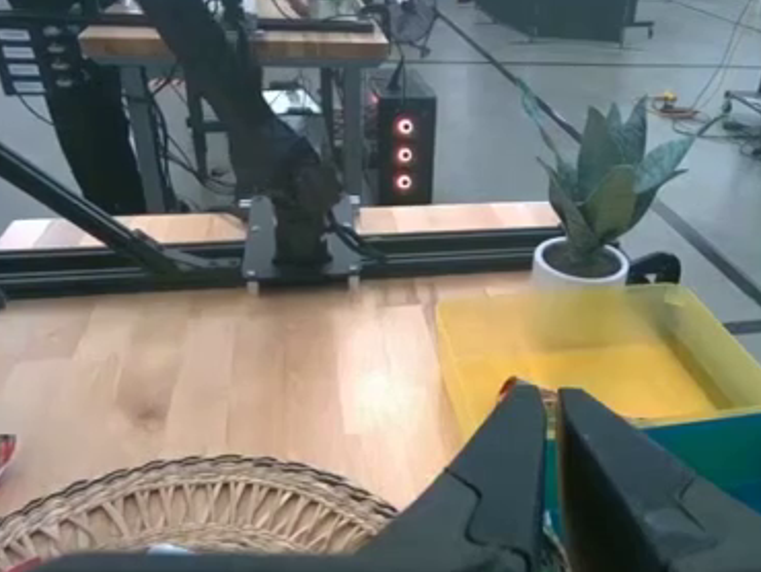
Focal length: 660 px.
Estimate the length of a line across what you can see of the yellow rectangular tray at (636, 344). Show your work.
Physical size ≈ 26.7 cm
Edge pixels: (441, 367), (743, 349)
Size in the image = √((743 − 441)² + (367 − 349)²) = 303 px
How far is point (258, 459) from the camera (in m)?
0.508
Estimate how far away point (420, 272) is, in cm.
76.3
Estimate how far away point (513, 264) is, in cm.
78.5
